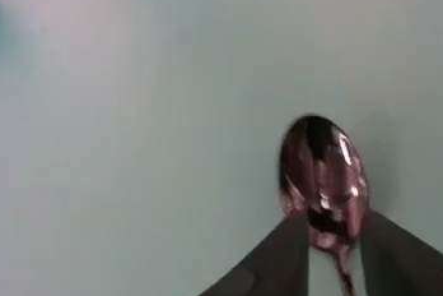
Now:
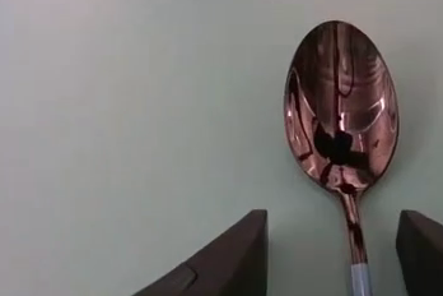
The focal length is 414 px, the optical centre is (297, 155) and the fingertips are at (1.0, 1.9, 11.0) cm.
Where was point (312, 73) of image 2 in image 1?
[297, 164]
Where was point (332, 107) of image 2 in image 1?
[315, 190]
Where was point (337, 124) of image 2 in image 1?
[320, 202]
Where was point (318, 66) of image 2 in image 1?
[301, 158]
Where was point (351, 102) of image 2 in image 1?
[330, 184]
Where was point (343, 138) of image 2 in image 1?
[326, 213]
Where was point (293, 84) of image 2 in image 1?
[282, 175]
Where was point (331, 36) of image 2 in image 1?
[310, 130]
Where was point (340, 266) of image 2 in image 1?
out of view
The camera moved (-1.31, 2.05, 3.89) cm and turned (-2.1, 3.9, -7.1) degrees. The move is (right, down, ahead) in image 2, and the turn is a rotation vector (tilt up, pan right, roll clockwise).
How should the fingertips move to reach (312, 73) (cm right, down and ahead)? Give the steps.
In image 1: (297, 164)
Lens distortion: small
With the camera's turn undone = (297, 164) rotated by (2.1, -3.9, 7.1) degrees = (269, 147)
Parallax in y = 147 - 73 = 74 px
Pixels from centre = 147 - 155 = -8 px
Depth = (focal length × move down - pixels from centre × move ahead) / parallax = (414 × 2.05 - (-8) × 3.89) / 74 = (848.7 - (-31.12)) / 74 = 879.82 / 74 = 11.9 cm
Right of the camera = (x - centre x) × depth / focal length = (312 - 297) × 11.9 / 414 = 0.4 cm
Down from the camera = (y - centre y) × depth / focal length = (73 - 155) × 11.9 / 414 = -2.4 cm
From the fingertips = (right, down, depth) - fingertips = (0.4, -2.4, 11.9) - (1.0, 1.9, 11.0) = (-0.6, -4.3, 0.9) cm
Between the fingers? no
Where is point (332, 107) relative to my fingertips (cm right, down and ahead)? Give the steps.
In image 1: (315, 190)
Lens distortion: small
With the camera's turn undone = (315, 190) rotated by (2.1, -3.9, 7.1) degrees = (283, 175)
Parallax in y = 175 - 107 = 68 px
Pixels from centre = 175 - 155 = 20 px
Depth = (focal length × move down - pixels from centre × move ahead) / parallax = (414 × 2.05 - 20 × 3.89) / 68 = (848.7 - 77.8) / 68 = 770.9 / 68 = 11.3 cm
Right of the camera = (x - centre x) × depth / focal length = (332 - 297) × 11.3 / 414 = 1.0 cm
Down from the camera = (y - centre y) × depth / focal length = (107 - 155) × 11.3 / 414 = -1.3 cm
From the fingertips = (right, down, depth) - fingertips = (1.0, -1.3, 11.3) - (1.0, 1.9, 11.0) = (0.0, -3.2, 0.3) cm
Between the fingers? no
